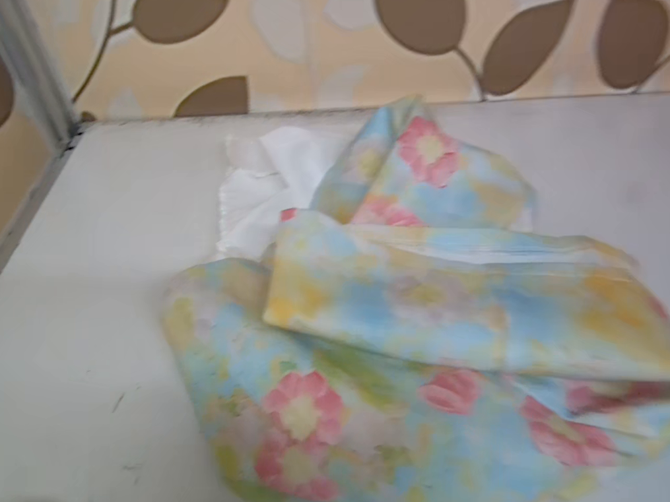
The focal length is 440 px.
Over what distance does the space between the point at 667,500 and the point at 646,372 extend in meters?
0.070

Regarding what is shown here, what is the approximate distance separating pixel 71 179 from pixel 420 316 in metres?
0.389

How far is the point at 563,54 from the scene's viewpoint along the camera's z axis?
52.3 centimetres

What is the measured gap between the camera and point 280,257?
27.4 centimetres

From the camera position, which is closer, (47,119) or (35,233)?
(35,233)

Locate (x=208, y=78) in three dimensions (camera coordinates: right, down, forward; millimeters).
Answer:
(-152, -188, 522)

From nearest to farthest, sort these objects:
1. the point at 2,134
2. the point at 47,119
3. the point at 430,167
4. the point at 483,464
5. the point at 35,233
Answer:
the point at 483,464 < the point at 430,167 < the point at 35,233 < the point at 2,134 < the point at 47,119

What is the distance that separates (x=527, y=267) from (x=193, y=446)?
233 mm

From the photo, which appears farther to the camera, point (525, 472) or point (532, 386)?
point (532, 386)

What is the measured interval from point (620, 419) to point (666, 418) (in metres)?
0.019

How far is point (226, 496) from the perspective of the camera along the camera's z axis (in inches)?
9.37

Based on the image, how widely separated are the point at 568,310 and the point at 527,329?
2.7 centimetres

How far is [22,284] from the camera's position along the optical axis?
13.49 inches

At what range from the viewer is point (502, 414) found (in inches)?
9.17

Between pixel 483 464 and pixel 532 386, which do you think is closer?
pixel 483 464

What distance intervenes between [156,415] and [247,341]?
0.086 m

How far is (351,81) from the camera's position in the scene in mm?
531

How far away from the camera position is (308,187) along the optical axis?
1.292ft

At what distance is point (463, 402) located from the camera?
0.236 metres

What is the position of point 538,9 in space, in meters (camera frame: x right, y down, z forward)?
(0.197, -0.222, 0.494)

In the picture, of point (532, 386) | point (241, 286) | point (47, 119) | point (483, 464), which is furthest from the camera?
point (47, 119)

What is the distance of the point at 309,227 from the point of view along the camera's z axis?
0.924 ft

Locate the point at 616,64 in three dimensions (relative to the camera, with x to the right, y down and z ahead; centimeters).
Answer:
(29.3, -18.2, 53.2)
